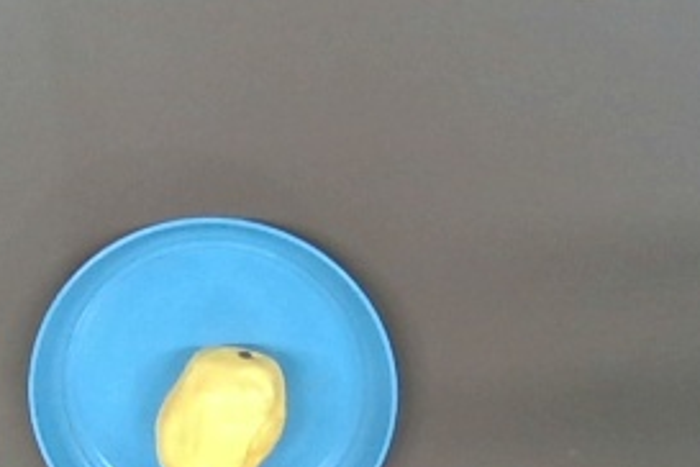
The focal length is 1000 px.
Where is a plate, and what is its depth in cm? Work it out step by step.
Location: (185, 286)
Edges: (29, 391), (396, 391)
Size in the image = 396 - 29 = 367 px
True size ≈ 20.0 cm
Distance from the camera = focal length · true size / size in the image = 1000 · 20.0 / 367 = 54.5 cm
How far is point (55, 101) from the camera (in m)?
0.514
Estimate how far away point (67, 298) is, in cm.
53.0
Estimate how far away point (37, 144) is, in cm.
52.1
